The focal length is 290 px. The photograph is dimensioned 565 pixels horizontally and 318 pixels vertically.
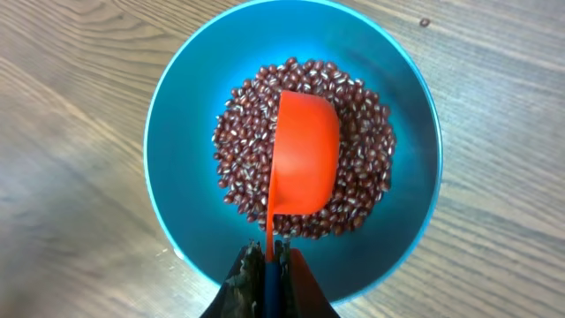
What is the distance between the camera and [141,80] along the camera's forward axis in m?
0.303

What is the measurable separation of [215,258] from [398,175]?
0.416 feet

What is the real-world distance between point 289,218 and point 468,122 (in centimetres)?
15.1

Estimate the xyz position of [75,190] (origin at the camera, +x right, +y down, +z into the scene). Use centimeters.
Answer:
(-24.6, 3.9, 34.1)

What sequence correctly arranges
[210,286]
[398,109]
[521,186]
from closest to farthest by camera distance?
[398,109], [521,186], [210,286]

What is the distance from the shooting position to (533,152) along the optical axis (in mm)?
200

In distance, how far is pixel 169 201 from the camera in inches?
7.30

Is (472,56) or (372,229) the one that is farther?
(472,56)

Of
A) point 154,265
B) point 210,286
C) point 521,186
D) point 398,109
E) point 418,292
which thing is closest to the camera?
point 398,109

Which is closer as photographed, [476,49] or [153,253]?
[476,49]

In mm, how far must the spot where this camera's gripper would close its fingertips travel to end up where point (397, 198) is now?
104

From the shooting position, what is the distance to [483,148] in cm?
20.9

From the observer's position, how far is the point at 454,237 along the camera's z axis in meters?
0.218

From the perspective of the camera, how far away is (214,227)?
7.90 inches

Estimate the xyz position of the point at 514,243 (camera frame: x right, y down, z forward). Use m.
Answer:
(0.170, 0.062, 0.206)

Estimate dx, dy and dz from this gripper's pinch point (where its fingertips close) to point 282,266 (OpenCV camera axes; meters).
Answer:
(0.001, -0.004, -0.014)

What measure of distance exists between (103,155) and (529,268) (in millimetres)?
407

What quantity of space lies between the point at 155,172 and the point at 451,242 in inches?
8.73

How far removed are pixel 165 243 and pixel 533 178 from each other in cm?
32.7

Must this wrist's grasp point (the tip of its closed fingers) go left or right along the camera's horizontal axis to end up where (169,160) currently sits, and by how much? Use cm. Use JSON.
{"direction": "left", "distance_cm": 7.4}

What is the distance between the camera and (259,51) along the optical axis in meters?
0.193

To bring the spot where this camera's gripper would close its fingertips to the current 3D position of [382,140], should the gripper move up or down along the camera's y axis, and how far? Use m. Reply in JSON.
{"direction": "up", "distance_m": 0.046}

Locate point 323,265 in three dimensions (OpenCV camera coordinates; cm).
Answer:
(2.7, 6.8, 18.1)

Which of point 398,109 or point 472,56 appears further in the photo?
point 472,56

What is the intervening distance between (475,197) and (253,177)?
166 millimetres

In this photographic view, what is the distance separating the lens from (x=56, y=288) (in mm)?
360

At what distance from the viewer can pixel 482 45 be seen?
0.207m
